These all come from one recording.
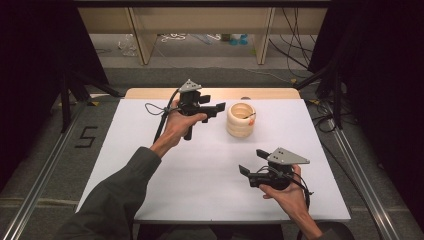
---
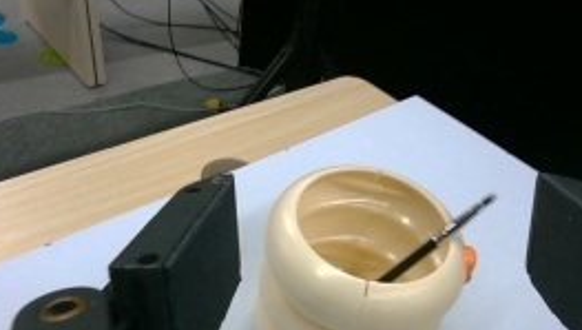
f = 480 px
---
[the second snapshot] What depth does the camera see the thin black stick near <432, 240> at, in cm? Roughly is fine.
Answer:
24 centimetres
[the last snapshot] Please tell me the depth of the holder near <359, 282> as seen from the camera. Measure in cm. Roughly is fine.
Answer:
20 centimetres
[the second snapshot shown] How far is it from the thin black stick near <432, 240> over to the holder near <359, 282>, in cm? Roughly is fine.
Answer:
6 centimetres
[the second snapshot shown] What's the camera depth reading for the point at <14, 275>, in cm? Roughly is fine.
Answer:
30 centimetres
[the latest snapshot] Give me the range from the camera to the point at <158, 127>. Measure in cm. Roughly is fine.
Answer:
160 centimetres
